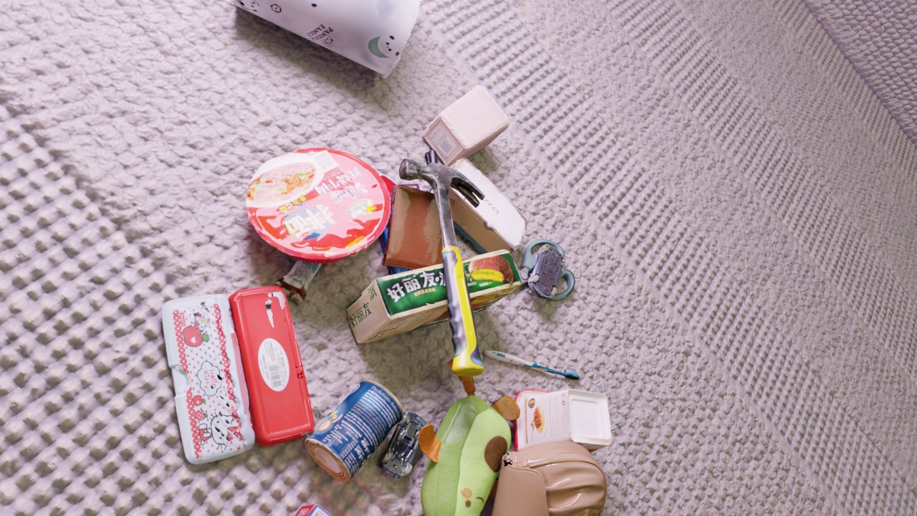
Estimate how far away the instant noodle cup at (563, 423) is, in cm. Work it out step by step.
Opposite edges: (514, 425), (611, 425)
Physical size ≈ 14.5 cm
Size in pixels = 611 - 514 = 97 px
Focal length ≈ 660 px
Depth = focal length * physical size / size in pixels = 660 * 14.5 / 97 = 98.7 cm
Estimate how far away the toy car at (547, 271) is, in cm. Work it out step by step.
Opposite edges: (556, 248), (537, 295)
Physical size ≈ 8.6 cm
Size in pixels = sqrt((556 - 537)^2 + (295 - 248)^2) = 51 px
Depth = focal length * physical size / size in pixels = 660 * 8.6 / 51 = 111.3 cm
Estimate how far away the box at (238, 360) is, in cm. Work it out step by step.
Opposite edges: (207, 294), (238, 454)
Physical size ≈ 20.1 cm
Size in pixels = sqrt((238 - 207)^2 + (454 - 294)^2) = 163 px
Depth = focal length * physical size / size in pixels = 660 * 20.1 / 163 = 81.4 cm
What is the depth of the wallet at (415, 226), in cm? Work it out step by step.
Opposite edges: (412, 187), (412, 269)
Physical size ≈ 12.2 cm
Size in pixels = 269 - 187 = 82 px
Depth = focal length * physical size / size in pixels = 660 * 12.2 / 82 = 98.2 cm
